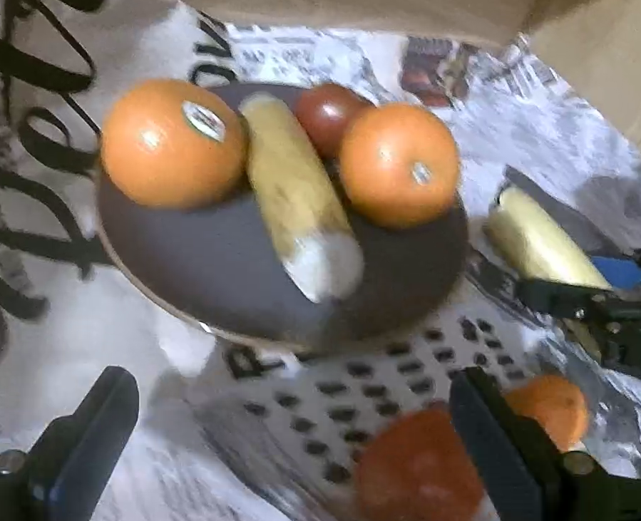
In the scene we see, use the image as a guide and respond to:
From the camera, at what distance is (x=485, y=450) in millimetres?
88

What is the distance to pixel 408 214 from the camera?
8.26 inches

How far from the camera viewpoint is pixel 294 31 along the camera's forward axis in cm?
32.7

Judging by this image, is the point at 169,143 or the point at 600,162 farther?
the point at 600,162

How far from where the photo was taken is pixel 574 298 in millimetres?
188

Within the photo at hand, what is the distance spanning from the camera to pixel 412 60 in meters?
0.383

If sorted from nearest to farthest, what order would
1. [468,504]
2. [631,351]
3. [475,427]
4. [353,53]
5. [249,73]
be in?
[475,427] → [468,504] → [631,351] → [249,73] → [353,53]

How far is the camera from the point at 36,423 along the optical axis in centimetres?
13.3

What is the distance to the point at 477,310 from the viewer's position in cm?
21.7

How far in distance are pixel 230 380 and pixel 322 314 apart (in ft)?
0.155

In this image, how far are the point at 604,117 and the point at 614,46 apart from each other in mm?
73

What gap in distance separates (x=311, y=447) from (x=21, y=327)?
0.132m

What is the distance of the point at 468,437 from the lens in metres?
0.097

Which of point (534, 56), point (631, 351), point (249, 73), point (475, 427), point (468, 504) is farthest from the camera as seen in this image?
point (534, 56)

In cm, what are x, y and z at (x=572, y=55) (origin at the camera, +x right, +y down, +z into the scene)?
(26.3, -20.8, 36.0)

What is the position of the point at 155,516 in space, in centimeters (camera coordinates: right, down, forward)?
(-5.5, 8.9, 12.5)

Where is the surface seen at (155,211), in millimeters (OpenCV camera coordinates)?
(-79, -23, 197)

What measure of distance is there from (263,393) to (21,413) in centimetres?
9.9

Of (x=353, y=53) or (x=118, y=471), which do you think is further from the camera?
(x=353, y=53)

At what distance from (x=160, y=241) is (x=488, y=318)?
167 millimetres

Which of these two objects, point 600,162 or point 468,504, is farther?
point 600,162

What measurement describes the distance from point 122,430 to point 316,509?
0.082 m

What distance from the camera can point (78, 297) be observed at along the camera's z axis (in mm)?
171
